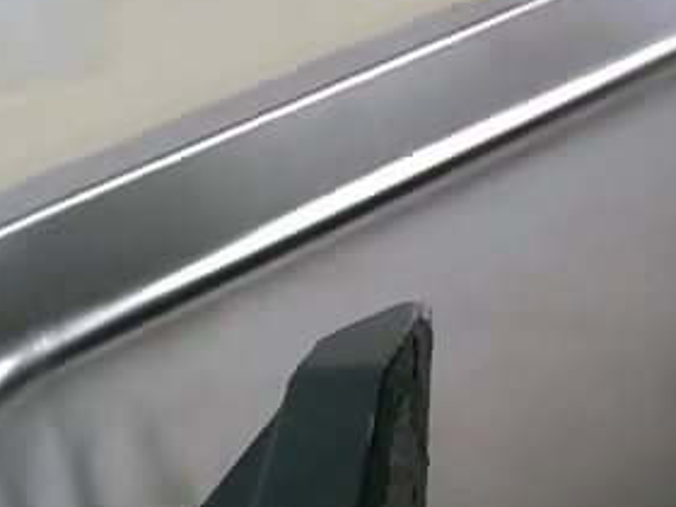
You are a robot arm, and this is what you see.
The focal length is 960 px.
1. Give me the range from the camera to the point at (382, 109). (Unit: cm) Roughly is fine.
approx. 22 cm
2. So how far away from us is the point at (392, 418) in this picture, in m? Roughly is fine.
approx. 0.07 m
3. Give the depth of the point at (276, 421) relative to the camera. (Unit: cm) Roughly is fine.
approx. 7 cm
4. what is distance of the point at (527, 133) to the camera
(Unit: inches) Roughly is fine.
approx. 9 in
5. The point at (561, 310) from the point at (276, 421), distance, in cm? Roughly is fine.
approx. 13 cm
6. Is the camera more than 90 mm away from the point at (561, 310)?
yes
